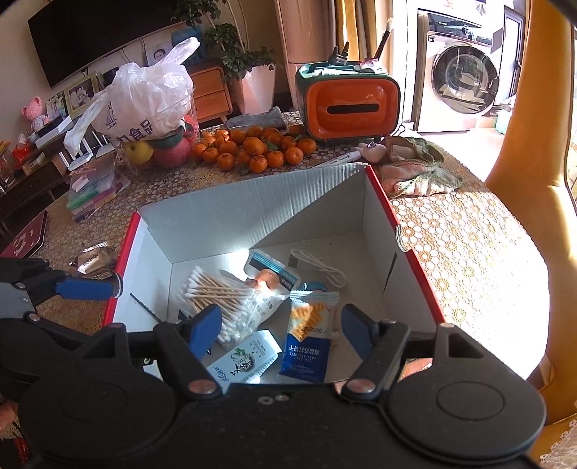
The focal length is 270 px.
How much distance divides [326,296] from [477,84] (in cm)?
190.5

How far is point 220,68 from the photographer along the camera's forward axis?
1273 mm

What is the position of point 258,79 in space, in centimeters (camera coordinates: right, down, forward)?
(-14.6, -99.4, 137.9)

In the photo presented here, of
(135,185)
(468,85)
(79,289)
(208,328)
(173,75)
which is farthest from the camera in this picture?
(468,85)

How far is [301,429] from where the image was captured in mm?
42

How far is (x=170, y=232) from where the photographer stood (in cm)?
31.6

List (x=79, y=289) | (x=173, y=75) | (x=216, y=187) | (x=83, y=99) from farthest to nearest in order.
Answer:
(x=83, y=99), (x=173, y=75), (x=216, y=187), (x=79, y=289)

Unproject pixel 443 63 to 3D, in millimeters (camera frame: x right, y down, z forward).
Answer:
(924, -1054, 1074)

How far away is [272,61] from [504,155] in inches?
54.69

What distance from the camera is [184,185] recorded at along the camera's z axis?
0.488 m

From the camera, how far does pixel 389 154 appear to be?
418 millimetres

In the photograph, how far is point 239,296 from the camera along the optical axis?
0.271 m

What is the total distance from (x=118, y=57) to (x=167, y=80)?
159.3cm

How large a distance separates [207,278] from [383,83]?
1.424 feet

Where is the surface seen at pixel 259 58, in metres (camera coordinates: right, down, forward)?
(-0.140, -1.106, 1.298)

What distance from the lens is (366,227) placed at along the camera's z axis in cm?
32.1

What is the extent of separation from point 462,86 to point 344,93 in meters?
1.496

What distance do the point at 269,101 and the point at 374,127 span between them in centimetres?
132.4

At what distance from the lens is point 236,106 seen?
5.098ft

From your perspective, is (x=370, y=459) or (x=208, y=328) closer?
(x=370, y=459)

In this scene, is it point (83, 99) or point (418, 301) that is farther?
point (83, 99)

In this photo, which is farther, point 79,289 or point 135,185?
point 135,185

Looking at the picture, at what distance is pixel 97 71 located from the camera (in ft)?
4.103
